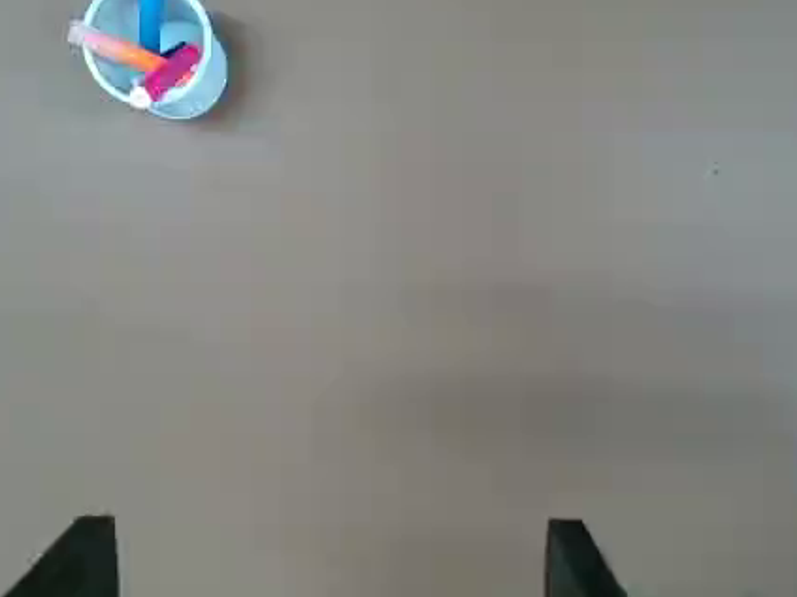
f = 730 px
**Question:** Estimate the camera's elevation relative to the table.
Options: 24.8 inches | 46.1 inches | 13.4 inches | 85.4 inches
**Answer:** 24.8 inches

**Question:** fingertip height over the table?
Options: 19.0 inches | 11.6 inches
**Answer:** 19.0 inches

